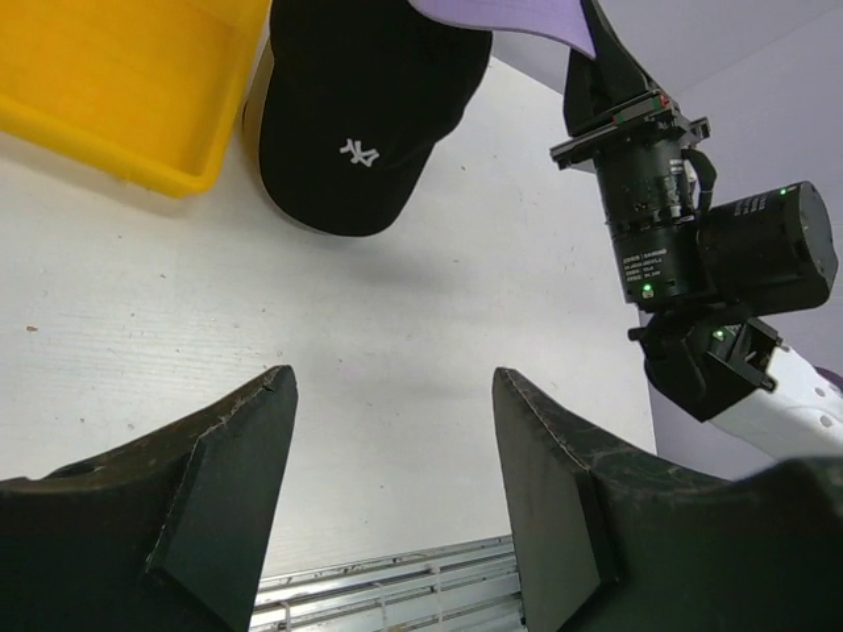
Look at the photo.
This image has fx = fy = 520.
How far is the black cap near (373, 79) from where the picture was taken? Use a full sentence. The depth at the black cap near (373, 79) is 386 mm.
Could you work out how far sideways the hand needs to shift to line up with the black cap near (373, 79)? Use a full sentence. The side offset from the fingertips to the black cap near (373, 79) works out to 26 mm left.
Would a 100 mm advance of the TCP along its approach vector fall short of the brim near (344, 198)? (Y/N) Y.
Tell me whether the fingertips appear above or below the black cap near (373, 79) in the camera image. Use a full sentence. The fingertips appear below the black cap near (373, 79) in the camera image.
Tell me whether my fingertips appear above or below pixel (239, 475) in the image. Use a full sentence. The fingertips appear above pixel (239, 475) in the image.
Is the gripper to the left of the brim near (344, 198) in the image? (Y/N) N.
